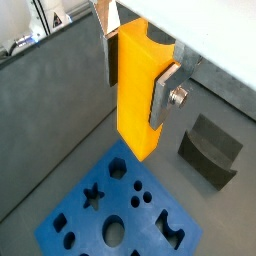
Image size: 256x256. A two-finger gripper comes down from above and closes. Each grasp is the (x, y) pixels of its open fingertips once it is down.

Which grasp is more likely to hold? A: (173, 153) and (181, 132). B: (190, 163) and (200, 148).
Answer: B

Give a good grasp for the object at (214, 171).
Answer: [[175, 147], [200, 143]]

